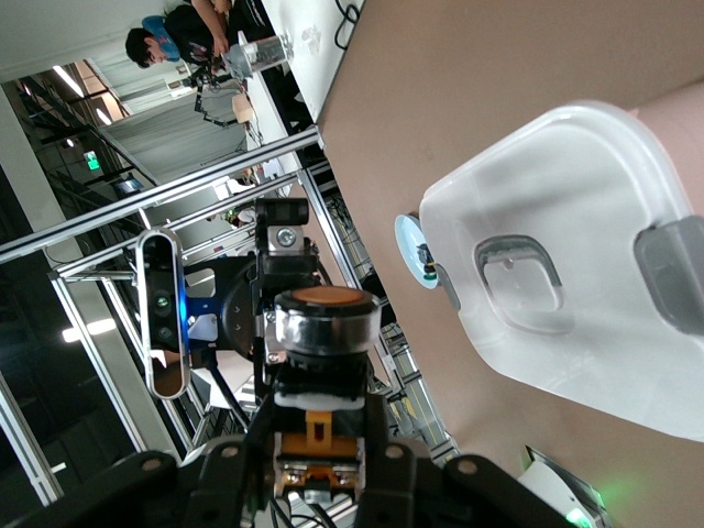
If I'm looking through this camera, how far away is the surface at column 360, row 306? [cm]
13.7cm
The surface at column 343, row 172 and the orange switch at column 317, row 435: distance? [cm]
119.8cm
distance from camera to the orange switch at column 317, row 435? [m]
0.136m
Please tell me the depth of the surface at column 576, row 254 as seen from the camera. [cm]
29.4cm
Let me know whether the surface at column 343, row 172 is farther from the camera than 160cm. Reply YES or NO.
NO
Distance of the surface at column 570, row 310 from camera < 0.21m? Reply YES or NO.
NO
